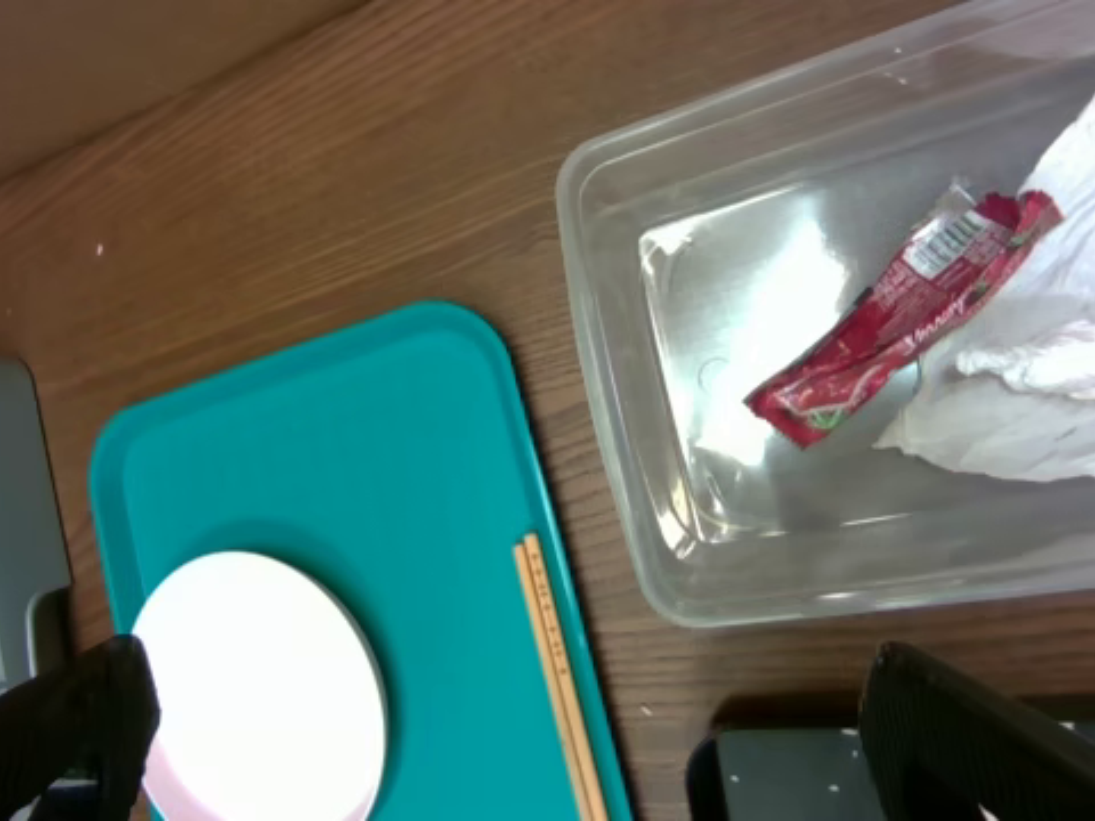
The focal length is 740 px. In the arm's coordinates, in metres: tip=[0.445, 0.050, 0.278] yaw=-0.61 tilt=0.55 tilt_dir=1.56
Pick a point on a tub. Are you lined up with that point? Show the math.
Tub: pixel (614, 457)
Where the gripper would land: (696, 488)
Error right in the picture ≈ -0.020 m
Error up in the picture ≈ 0.020 m
Picture right, in the arm's axes = (cos(yaw), sin(yaw)) = (cos(-0.61), sin(-0.61)) = (0.820, -0.573)
Picture up, in the arm's axes = (-sin(yaw), cos(yaw)) = (0.573, 0.820)
Move = error right × picture right + error up × picture up = -0.020 × (0.820, -0.573) + 0.020 × (0.573, 0.820) = (-0.005, 0.028) m
New position = tip + move = (0.445, 0.050) + (-0.005, 0.028) = (0.440, 0.078) m
Distance to move = √((-0.005)² + 0.028²) = 0.028 m
Lined up (within 0.02 m)? 0.028 ≥ 0.02, so no
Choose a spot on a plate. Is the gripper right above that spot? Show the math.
Plate: pixel (258, 683)
Where the gripper would land: (696, 488)
Error right in the picture ≈ -0.258 m
Error up in the picture ≈ -0.128 m
Picture right, in the arm's axes = (cos(yaw), sin(yaw)) = (cos(-0.61), sin(-0.61)) = (0.820, -0.573)
Picture up, in the arm's axes = (-sin(yaw), cos(yaw)) = (0.573, 0.820)
Move = error right × picture right + error up × picture up = -0.258 × (0.820, -0.573) + (-0.128) × (0.573, 0.820) = (-0.285, 0.043) m
New position = tip + move = (0.445, 0.050) + (-0.285, 0.043) = (0.160, 0.093) m
Distance to move = √((-0.285)² + 0.043²) = 0.288 m
Lined up (within 0.02 m)? 0.288 ≥ 0.02, so no
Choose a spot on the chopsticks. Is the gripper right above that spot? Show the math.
Chopsticks: pixel (553, 662)
Where the gripper would land: (696, 488)
Error right in the picture ≈ -0.071 m
Error up in the picture ≈ -0.091 m
Picture right, in the arm's axes = (cos(yaw), sin(yaw)) = (cos(-0.61), sin(-0.61)) = (0.820, -0.573)
Picture up, in the arm's axes = (-sin(yaw), cos(yaw)) = (0.573, 0.820)
Move = error right × picture right + error up × picture up = -0.071 × (0.820, -0.573) + (-0.091) × (0.573, 0.820) = (-0.110, -0.034) m
New position = tip + move = (0.445, 0.050) + (-0.110, -0.034) = (0.335, 0.016) m
Distance to move = √((-0.110)² + (-0.034)²) = 0.115 m
Lined up (within 0.02 m)? 0.115 ≥ 0.02, so no
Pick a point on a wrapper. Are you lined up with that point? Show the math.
Wrapper: pixel (886, 320)
Where the gripper would land: (696, 488)
Error right in the picture ≈ 0.082 m
Error up in the picture ≈ 0.077 m
Picture right, in the arm's axes = (cos(yaw), sin(yaw)) = (cos(-0.61), sin(-0.61)) = (0.820, -0.573)
Picture up, in the arm's axes = (-sin(yaw), cos(yaw)) = (0.573, 0.820)
Move = error right × picture right + error up × picture up = 0.082 × (0.820, -0.573) + 0.077 × (0.573, 0.820) = (0.111, 0.016) m
New position = tip + move = (0.445, 0.050) + (0.111, 0.016) = (0.556, 0.066) m
Distance to move = √(0.111² + 0.016²) = 0.112 m
Lined up (within 0.02 m)? 0.112 ≥ 0.02, so no
